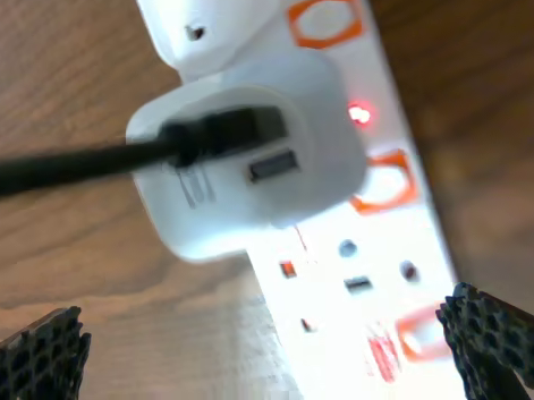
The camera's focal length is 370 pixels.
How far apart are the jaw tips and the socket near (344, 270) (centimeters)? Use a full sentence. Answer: The distance separating the socket near (344, 270) from the fingertips is 4.7 cm.
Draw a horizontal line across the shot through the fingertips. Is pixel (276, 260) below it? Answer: No.
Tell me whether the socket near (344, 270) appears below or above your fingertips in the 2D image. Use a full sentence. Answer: The socket near (344, 270) appears above the fingertips in the 2D image.
